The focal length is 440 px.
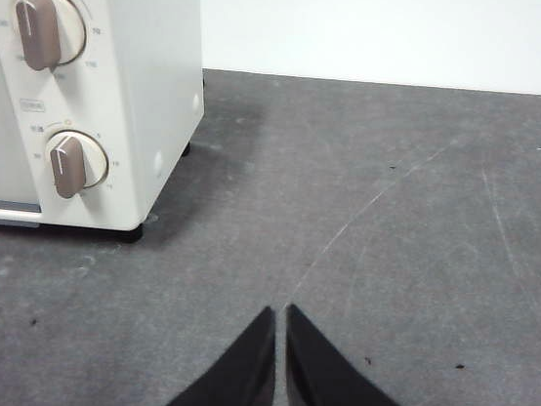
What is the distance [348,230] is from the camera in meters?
0.356

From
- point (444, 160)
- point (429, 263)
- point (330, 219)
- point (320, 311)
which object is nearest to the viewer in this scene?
point (320, 311)

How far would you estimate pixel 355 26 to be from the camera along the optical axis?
2.142 feet

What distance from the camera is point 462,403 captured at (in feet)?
0.756

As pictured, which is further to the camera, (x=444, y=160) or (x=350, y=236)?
(x=444, y=160)

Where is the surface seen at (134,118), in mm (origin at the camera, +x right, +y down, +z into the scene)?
(-80, -50, 262)

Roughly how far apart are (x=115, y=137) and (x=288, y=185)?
0.188 m

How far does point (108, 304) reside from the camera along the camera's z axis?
0.897 feet

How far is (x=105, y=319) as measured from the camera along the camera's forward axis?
0.264 metres

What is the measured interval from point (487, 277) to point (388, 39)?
45.2cm

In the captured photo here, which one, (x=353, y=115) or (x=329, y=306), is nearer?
(x=329, y=306)

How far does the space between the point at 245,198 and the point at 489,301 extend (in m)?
0.206

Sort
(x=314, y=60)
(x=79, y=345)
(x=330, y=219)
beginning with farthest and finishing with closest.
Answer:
(x=314, y=60) → (x=330, y=219) → (x=79, y=345)

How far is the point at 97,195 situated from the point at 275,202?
155mm

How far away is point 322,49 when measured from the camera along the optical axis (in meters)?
0.674

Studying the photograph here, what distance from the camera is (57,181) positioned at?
253 mm

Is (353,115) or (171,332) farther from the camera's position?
(353,115)

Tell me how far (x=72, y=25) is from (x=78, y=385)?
18.2 cm

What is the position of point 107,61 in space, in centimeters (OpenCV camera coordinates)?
(-8.5, -7.4, 23.4)

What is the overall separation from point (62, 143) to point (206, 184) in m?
0.165

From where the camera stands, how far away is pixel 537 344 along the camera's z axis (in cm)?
26.8

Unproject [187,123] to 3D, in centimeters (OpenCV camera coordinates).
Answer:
(-7.2, -6.9, 38.6)

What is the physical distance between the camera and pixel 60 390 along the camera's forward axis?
223 mm
